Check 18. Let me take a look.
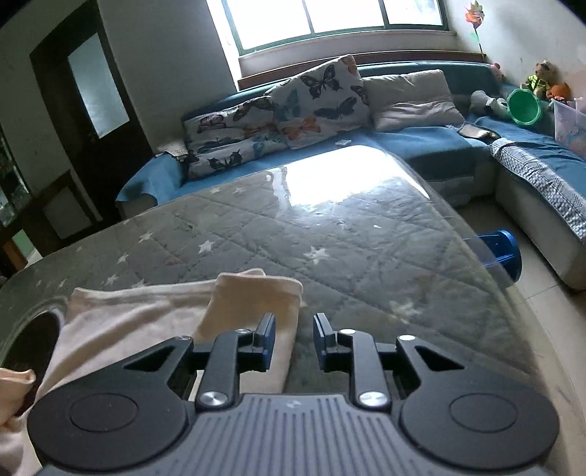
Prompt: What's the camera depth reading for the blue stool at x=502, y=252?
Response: around 0.774 m

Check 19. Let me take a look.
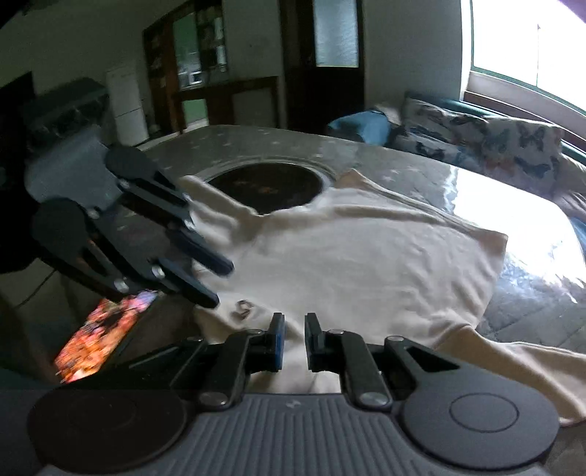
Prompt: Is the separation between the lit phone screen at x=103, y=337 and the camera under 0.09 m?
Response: no

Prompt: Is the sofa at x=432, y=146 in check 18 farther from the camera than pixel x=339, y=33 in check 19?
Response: no

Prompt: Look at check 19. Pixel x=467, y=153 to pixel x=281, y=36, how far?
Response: around 1.923 m

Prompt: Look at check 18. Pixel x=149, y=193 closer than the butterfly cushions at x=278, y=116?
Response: yes

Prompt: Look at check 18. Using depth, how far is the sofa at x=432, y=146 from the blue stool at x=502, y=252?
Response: around 0.594 m

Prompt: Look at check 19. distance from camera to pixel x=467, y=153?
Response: around 1.335 m

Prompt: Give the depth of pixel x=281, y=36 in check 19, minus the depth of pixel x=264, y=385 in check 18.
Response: 1.766 m

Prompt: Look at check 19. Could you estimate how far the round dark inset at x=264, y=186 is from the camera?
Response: around 0.474 m

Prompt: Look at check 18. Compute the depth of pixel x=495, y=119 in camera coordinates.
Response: around 1.197 m

